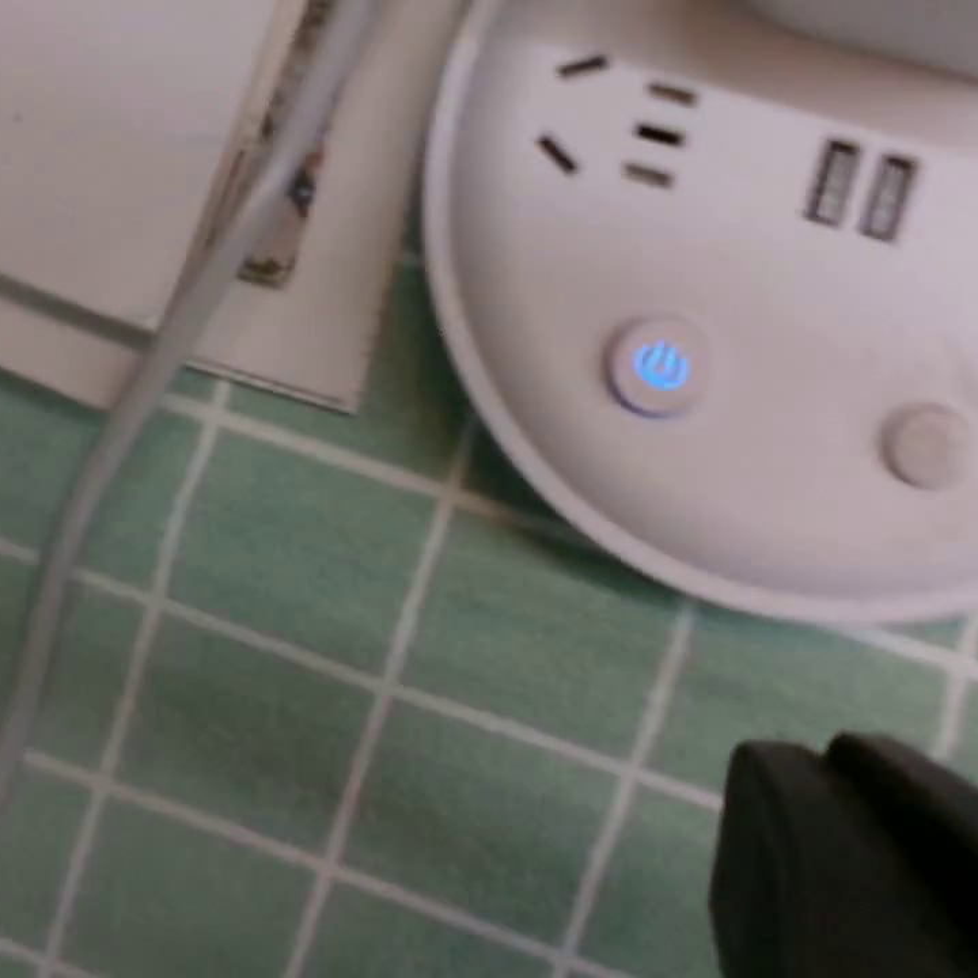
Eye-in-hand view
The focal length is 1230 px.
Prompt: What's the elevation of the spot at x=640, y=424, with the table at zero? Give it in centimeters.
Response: It's 2.8 cm up.

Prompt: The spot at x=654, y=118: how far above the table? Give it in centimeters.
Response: It's 2.7 cm up.

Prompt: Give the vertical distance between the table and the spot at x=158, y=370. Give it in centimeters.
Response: Its height is 3.3 cm.

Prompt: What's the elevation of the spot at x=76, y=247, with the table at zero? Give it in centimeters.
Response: It's 3.6 cm up.

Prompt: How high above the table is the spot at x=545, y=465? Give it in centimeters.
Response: Its height is 2.5 cm.

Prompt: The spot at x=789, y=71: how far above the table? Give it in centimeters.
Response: It's 2.7 cm up.

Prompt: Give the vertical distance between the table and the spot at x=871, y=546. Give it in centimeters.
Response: Its height is 2.7 cm.

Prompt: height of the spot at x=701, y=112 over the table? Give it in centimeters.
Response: Its height is 2.7 cm.

